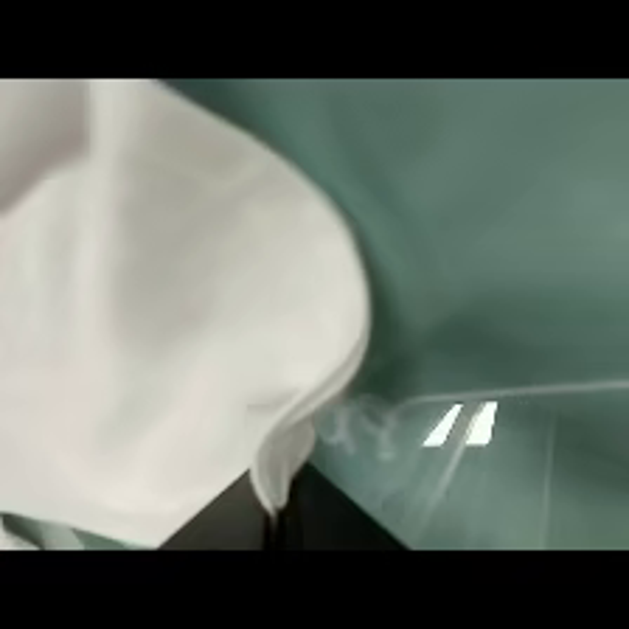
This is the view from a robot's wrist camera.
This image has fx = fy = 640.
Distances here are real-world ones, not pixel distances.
Report the point-to-point distance between pixel x=537, y=304 and pixel x=321, y=529. approx 6.5 cm
Please report the distance between the lens and pixel x=506, y=304. Its depth is about 13.0 cm.
Could you work out the distance between pixel x=571, y=487 and pixel x=506, y=304? Just about 4.9 cm.
What's the camera depth reading for pixel x=571, y=487? Approximately 14.8 cm.
Quick one: depth of pixel x=537, y=304? 12.6 cm from the camera.
